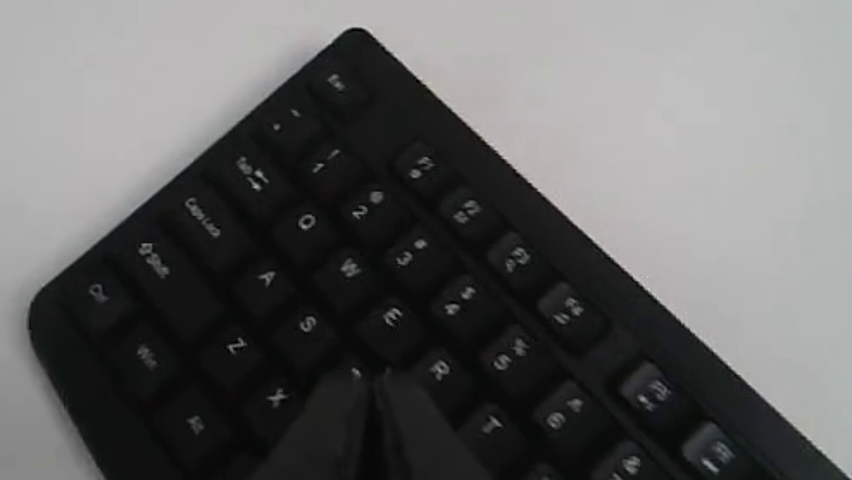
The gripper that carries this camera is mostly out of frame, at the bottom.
Measured at the fingertips, my distance to the keyboard at (349, 232) is 0.13 m.
